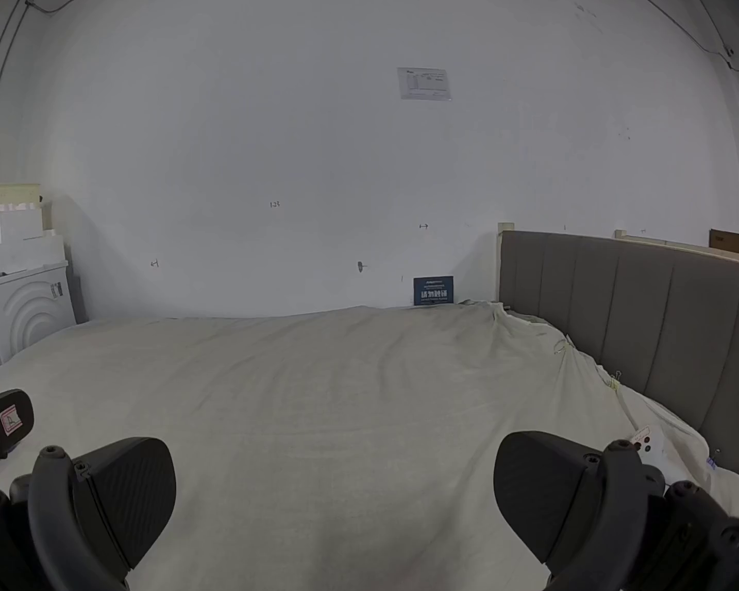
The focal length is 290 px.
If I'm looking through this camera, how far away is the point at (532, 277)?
About 0.880 metres.
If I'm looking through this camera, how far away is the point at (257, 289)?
About 1.196 metres.
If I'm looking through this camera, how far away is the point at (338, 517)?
About 0.299 metres.
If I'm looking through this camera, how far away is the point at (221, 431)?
About 0.443 metres.
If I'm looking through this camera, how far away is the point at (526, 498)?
About 0.067 metres.
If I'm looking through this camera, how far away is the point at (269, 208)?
About 1.127 metres.
